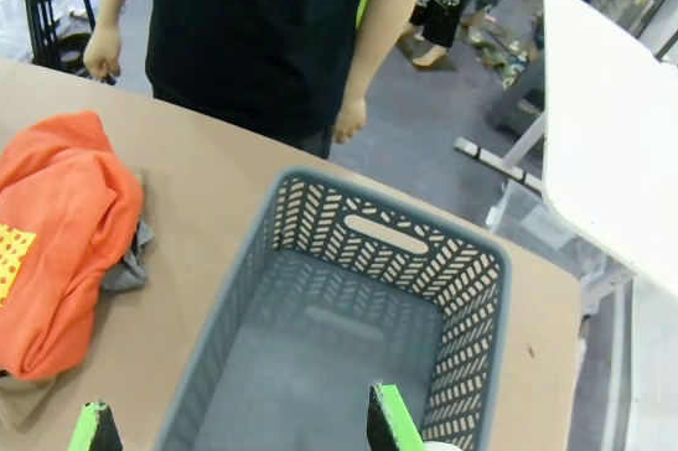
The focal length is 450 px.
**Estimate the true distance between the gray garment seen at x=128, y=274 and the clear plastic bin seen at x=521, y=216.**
around 1579 millimetres

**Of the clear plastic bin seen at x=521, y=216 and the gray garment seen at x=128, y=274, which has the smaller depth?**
the gray garment

